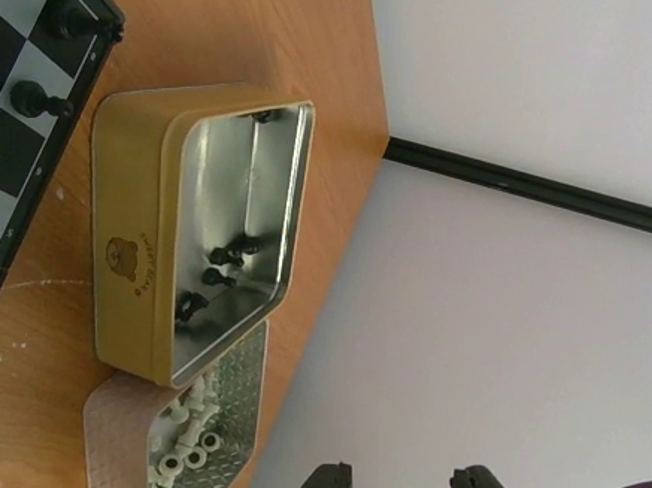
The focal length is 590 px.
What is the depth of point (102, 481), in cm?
40.7
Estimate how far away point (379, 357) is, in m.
0.89
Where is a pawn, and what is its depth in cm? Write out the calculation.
Location: (30, 99)
Edge pixels: (13, 89), (64, 117)
Span in the image = sqrt((64 - 13)**2 + (117 - 89)**2) = 58 px
Actual span ~ 2.4 cm
Depth = focal length * actual span / span in the image = 590 * 2.4 / 58 = 24.4 cm
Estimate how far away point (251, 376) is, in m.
0.56
